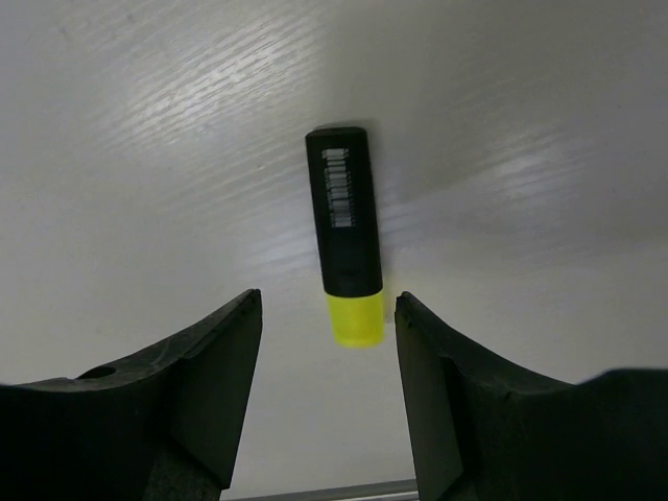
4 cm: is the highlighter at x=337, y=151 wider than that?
nope
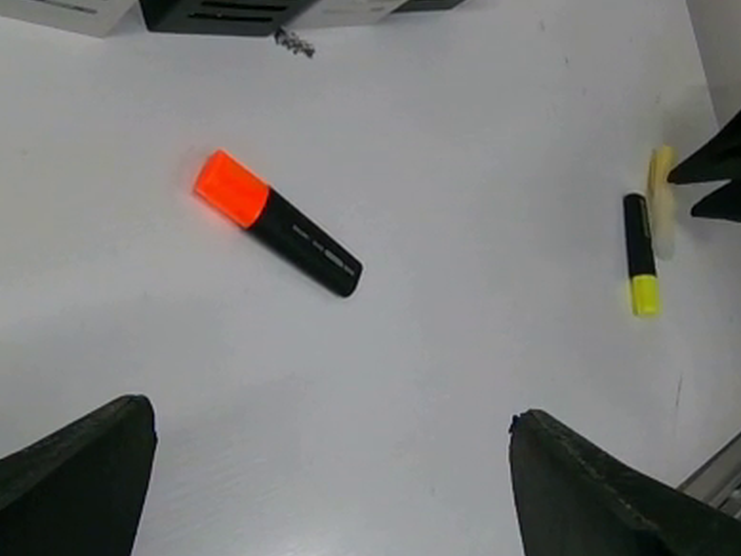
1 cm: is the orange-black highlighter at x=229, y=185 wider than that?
yep
